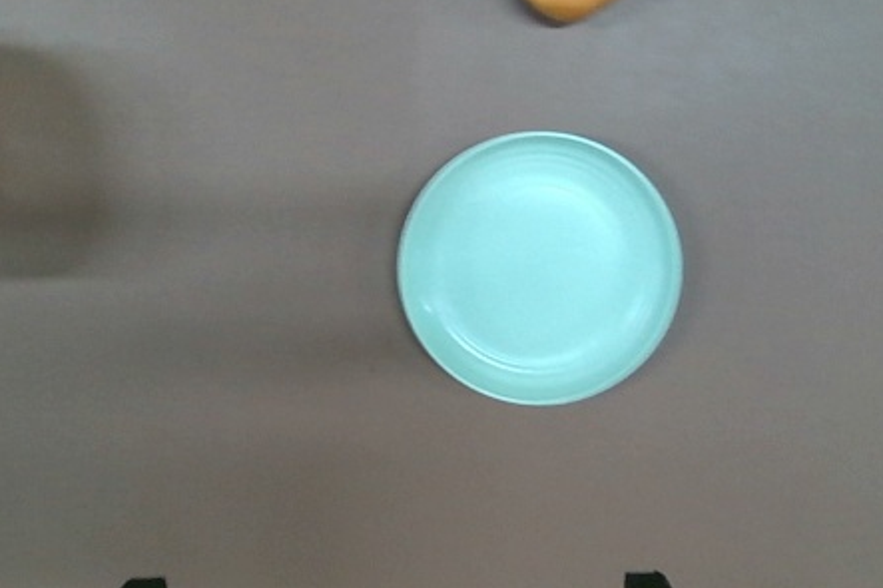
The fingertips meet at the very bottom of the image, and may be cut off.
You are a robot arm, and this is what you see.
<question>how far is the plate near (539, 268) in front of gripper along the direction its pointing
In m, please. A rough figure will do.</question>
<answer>0.41 m.</answer>
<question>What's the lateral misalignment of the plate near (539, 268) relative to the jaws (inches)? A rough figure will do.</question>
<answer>Right by 3 in.</answer>
